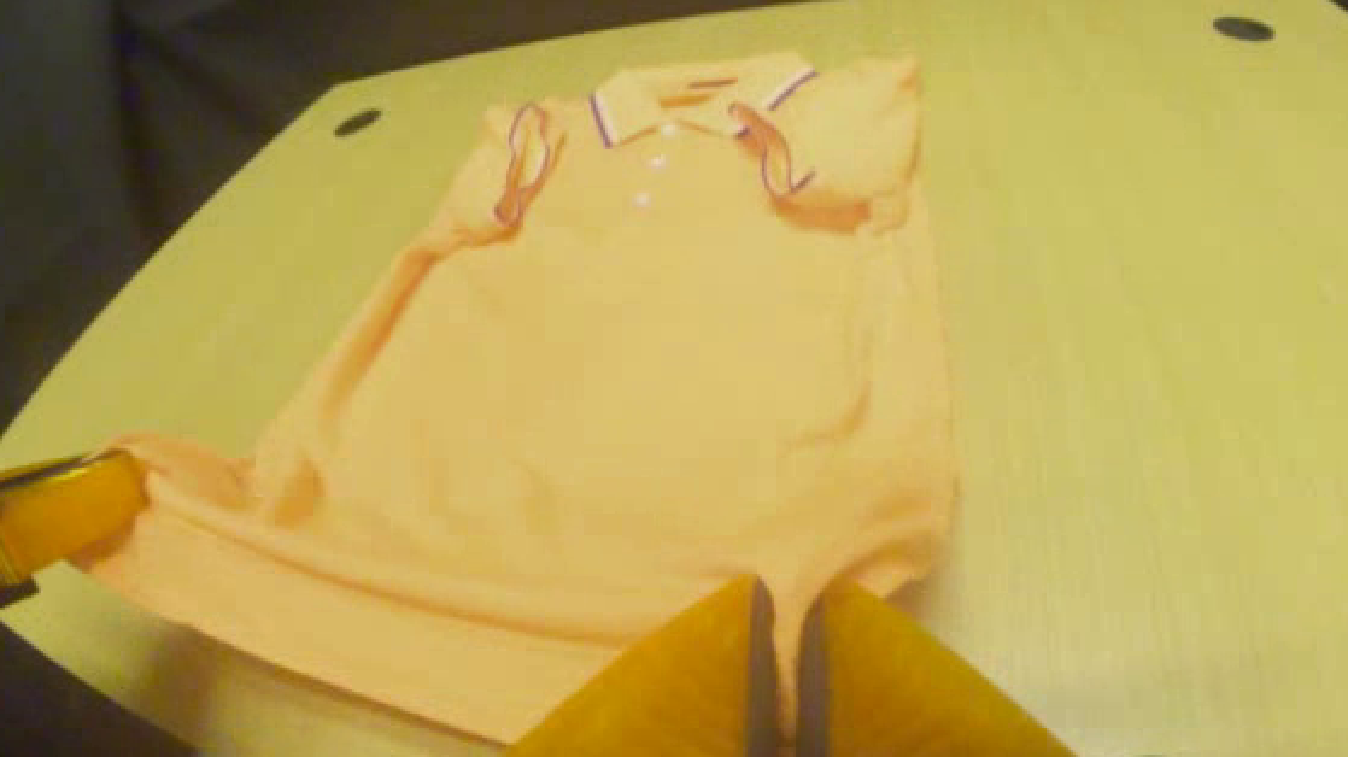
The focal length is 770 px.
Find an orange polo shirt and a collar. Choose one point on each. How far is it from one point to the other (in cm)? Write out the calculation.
Orange polo shirt: pixel (611, 418), depth ≈ 32.8 cm
Collar: pixel (664, 92), depth ≈ 56.5 cm
Offset across the image ≈ 22.6 cm
Depth offset = 56.5 - 32.8 = 23.7 cm
Distance = √(offset across the image² + depth offset²) = √(22.6² + 23.7²) = 32.7 cm
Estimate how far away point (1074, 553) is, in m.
0.24
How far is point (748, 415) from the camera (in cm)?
31.7
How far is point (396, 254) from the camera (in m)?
0.47
